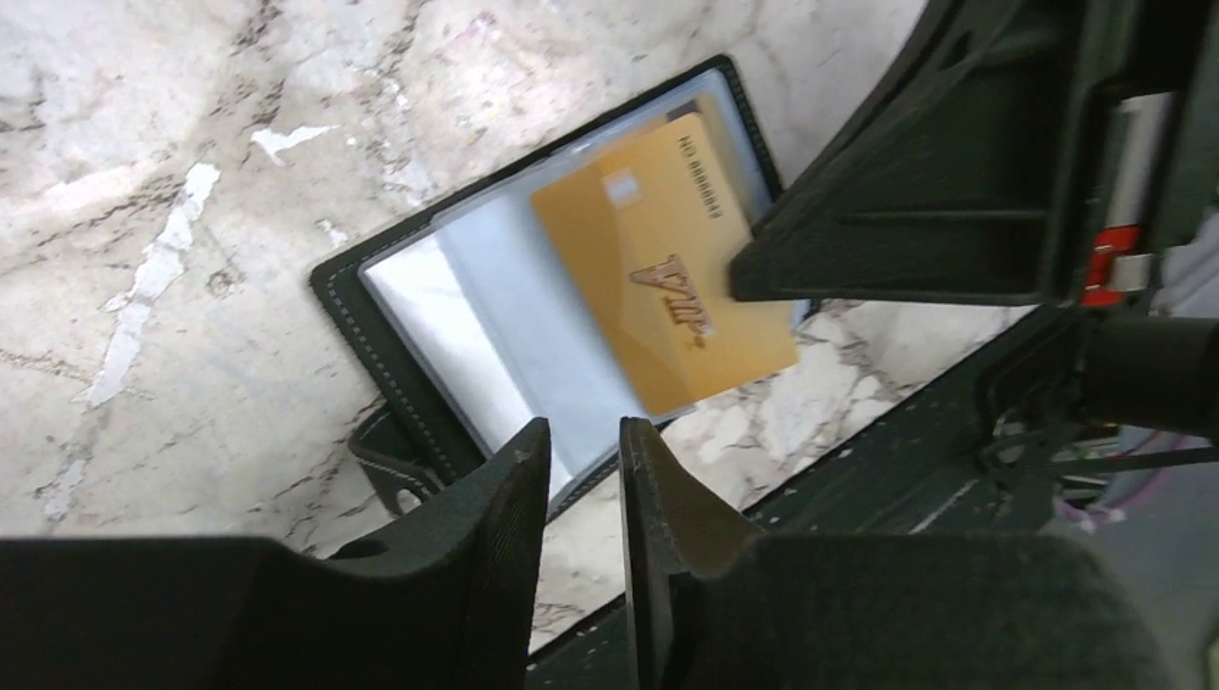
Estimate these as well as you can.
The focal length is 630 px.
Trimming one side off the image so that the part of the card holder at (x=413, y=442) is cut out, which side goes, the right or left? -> left
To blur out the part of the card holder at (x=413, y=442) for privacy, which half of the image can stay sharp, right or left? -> right
